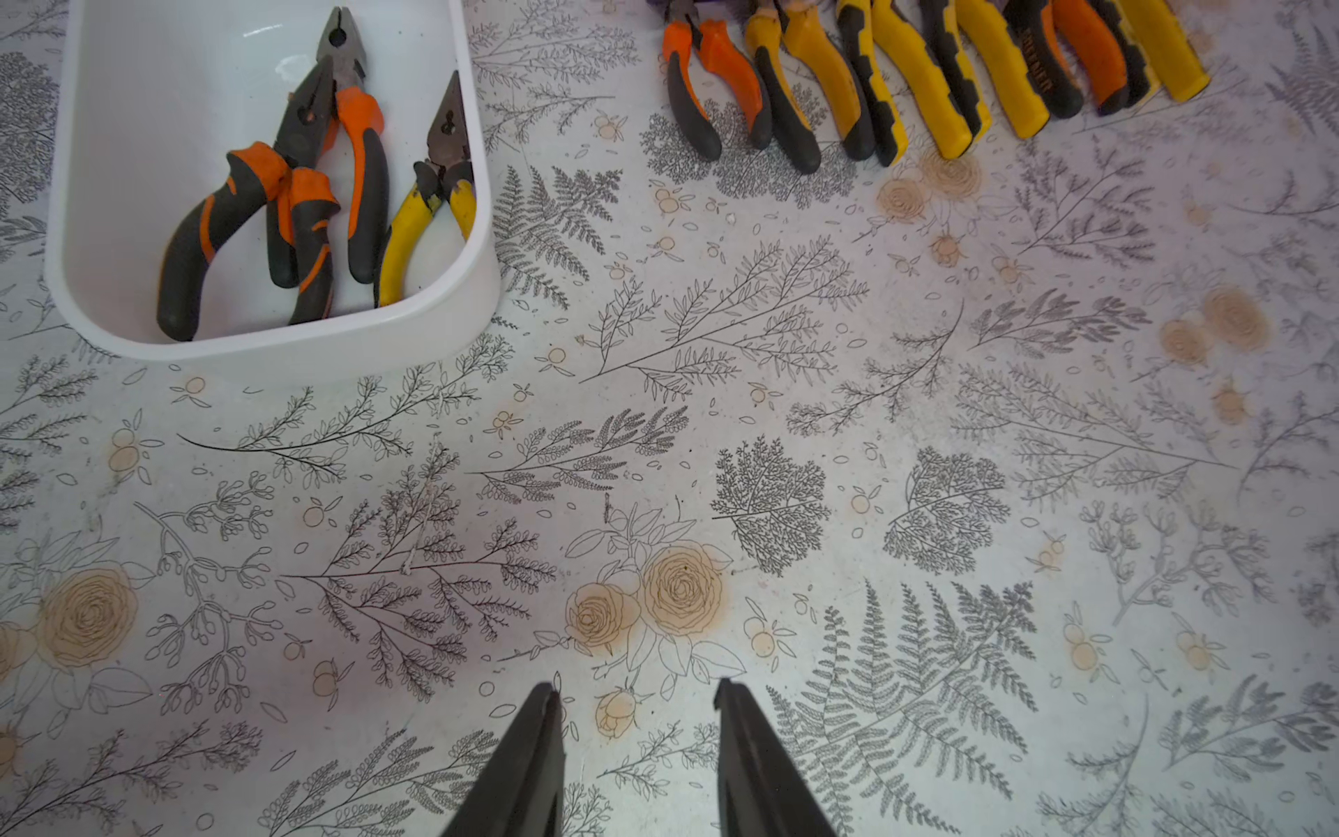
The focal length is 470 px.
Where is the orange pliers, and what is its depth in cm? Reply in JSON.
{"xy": [690, 36], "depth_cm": 26.6}
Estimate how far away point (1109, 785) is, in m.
0.203
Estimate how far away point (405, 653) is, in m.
0.199
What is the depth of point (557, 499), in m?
0.217
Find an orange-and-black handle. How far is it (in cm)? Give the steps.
Pixel: (258, 169)
Endpoints: (159, 325), (270, 146)
Size in pixels = sqrt((270 - 159)^2 + (325 - 146)^2) = 211 px
True size: about 9.2 cm
Depth = focal length * true size / size in pixels = 470 * 9.2 / 211 = 20.5 cm
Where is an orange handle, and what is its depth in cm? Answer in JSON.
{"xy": [1081, 24], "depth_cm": 29.7}
